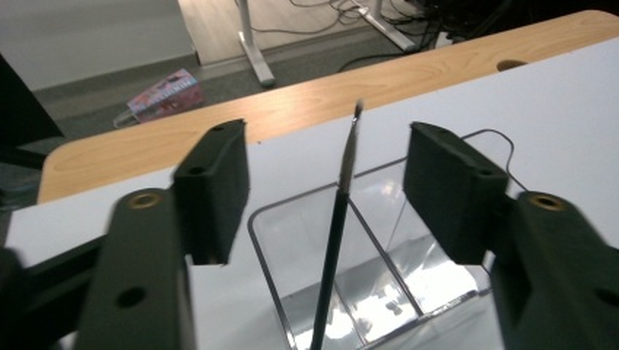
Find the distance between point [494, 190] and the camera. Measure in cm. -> 8.1 centimeters
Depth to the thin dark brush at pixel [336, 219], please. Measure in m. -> 0.136 meters
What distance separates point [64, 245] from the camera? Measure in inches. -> 9.0 inches
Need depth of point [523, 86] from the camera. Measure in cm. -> 35.0 centimeters
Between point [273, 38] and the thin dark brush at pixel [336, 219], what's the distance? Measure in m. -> 1.829 meters
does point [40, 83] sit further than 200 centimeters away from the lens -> No
